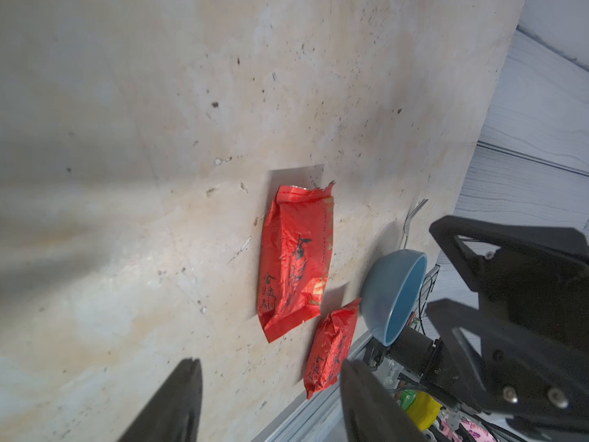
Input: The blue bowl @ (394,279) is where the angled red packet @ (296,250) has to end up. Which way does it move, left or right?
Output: right
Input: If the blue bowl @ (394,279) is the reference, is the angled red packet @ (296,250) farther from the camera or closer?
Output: closer
